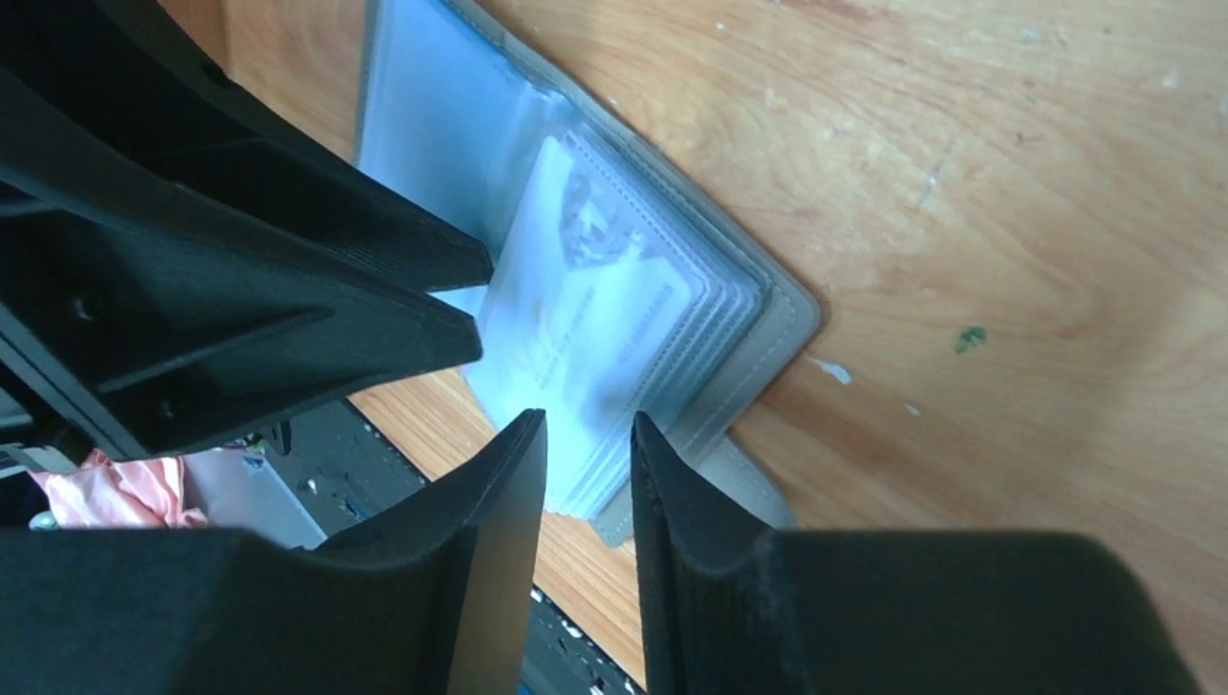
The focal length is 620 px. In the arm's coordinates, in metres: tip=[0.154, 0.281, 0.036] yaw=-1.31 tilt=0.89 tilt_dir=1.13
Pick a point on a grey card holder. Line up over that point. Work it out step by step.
Grey card holder: pixel (467, 94)
Where the gripper would land: (607, 414)
Gap right in the image ≈ -0.048 m
Gap up in the image ≈ 0.075 m
Image right, in the arm's axes = (cos(yaw), sin(yaw)) = (cos(-1.31), sin(-1.31)) = (0.258, -0.966)
Image up, in the arm's axes = (-sin(yaw), cos(yaw)) = (0.966, 0.258)
Move = gap right × image right + gap up × image up = -0.048 × (0.258, -0.966) + 0.075 × (0.966, 0.258) = (0.060, 0.066) m
Target = tip + move = (0.154, 0.281) + (0.060, 0.066) = (0.214, 0.347) m
Length of the move = √(0.060² + 0.066²) = 0.089 m
Lined up before the move (within 0.02 m)? 0.089 ≥ 0.02, so no
